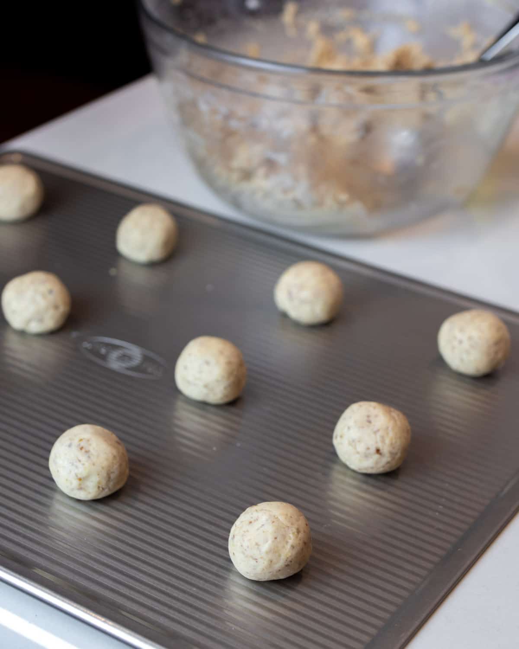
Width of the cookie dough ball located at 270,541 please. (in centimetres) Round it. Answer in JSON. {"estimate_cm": 4}
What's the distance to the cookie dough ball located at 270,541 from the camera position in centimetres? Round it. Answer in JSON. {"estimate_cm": 58}
